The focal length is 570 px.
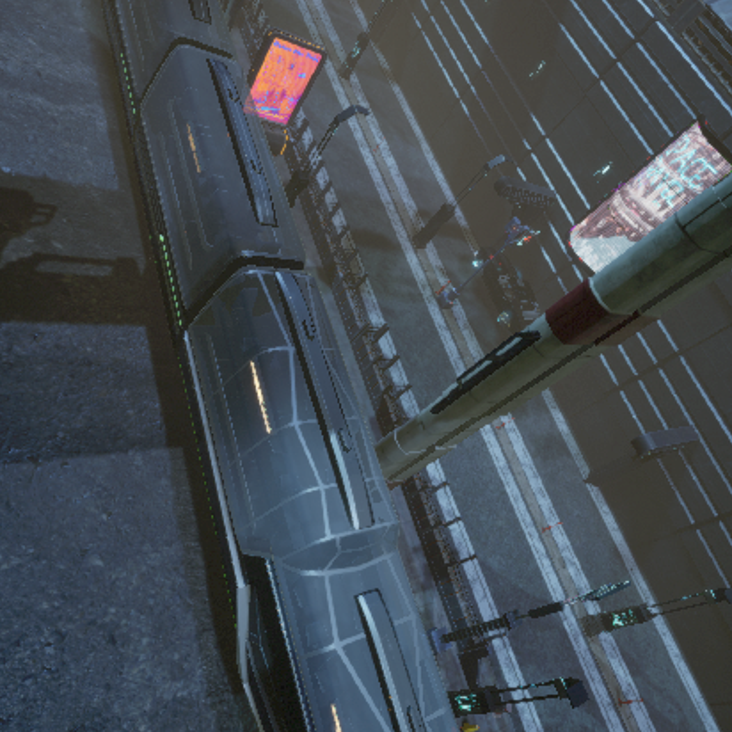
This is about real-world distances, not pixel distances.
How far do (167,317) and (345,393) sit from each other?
7161 mm

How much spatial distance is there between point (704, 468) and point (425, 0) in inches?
1162

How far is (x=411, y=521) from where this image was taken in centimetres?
1847

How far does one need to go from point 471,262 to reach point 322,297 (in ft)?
34.3

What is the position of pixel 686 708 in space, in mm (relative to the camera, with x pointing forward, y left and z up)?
(20754, -11777, -12537)

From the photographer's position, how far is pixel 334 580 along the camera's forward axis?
1301 centimetres

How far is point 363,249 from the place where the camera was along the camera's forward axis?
24579 mm

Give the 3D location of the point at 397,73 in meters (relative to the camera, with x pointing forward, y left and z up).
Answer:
(35.38, -1.96, 18.25)

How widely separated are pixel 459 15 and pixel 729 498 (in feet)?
89.7

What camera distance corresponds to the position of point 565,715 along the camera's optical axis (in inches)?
700

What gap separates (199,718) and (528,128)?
26913 mm

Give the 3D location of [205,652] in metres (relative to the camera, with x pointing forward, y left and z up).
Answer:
(14.37, 4.03, -7.20)

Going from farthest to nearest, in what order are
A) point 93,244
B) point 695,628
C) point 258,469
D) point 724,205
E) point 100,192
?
point 695,628, point 100,192, point 93,244, point 258,469, point 724,205

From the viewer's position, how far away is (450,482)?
2027cm

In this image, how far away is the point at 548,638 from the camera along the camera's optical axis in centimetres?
1899

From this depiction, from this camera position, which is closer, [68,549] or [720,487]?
[68,549]

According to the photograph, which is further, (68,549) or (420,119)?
(420,119)

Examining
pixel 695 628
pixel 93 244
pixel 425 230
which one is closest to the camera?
pixel 93 244

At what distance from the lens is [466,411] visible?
13.1m

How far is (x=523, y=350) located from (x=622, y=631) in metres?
15.2

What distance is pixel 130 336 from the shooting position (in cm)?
1778

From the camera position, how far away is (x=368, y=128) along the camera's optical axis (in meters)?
30.2

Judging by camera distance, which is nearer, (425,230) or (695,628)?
(695,628)
